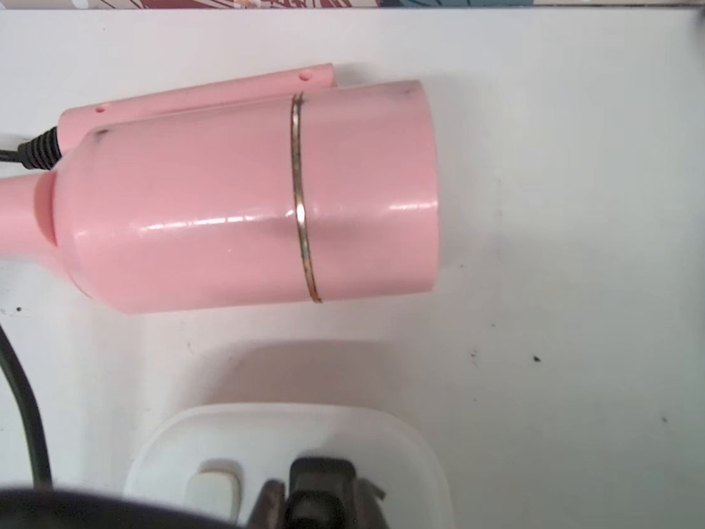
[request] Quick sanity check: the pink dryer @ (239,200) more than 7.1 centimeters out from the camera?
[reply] yes
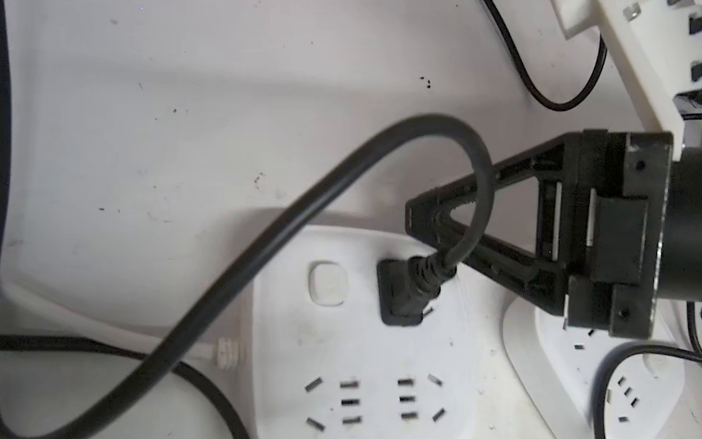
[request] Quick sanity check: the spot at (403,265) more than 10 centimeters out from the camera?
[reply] yes
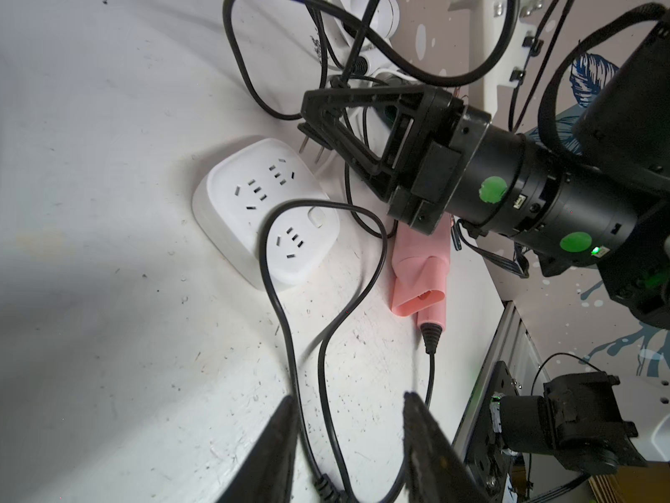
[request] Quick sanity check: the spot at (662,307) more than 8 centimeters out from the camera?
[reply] yes
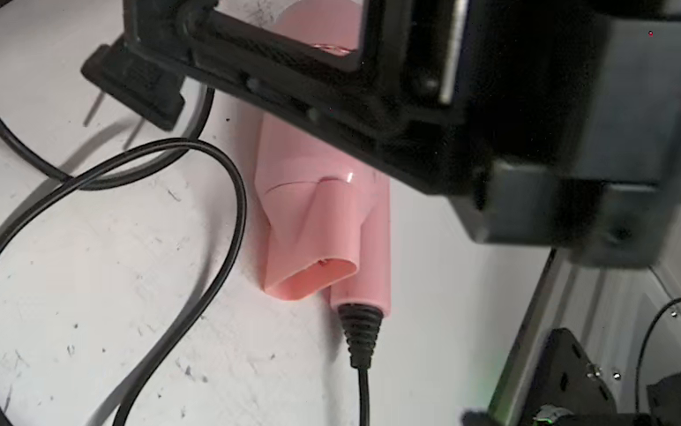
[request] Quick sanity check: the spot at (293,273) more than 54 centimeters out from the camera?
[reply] no
